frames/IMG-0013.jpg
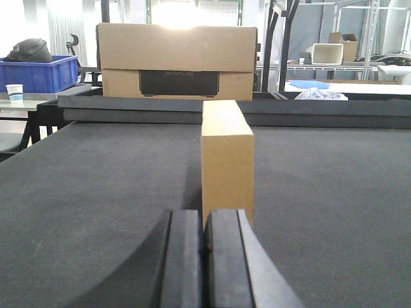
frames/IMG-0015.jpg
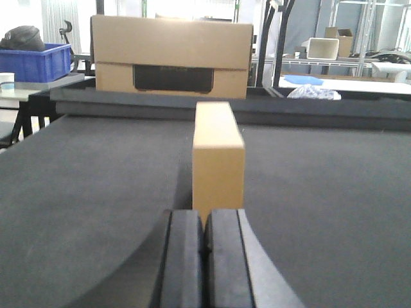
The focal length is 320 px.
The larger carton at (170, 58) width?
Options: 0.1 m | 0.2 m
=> 0.2 m
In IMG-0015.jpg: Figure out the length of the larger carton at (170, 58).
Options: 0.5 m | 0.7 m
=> 0.5 m
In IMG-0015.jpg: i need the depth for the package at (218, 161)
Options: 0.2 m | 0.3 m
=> 0.3 m
